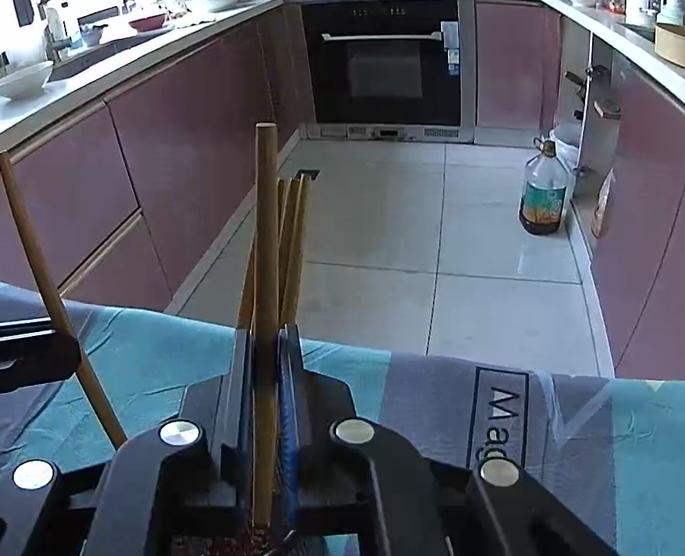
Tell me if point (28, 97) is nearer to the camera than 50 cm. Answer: no
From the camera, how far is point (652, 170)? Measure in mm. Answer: ~858 mm
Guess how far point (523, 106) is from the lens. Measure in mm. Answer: ~2032 mm
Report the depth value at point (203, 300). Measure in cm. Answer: ~148.6 cm
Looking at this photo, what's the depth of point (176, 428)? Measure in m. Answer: ~0.079 m
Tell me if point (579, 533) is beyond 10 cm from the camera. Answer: no
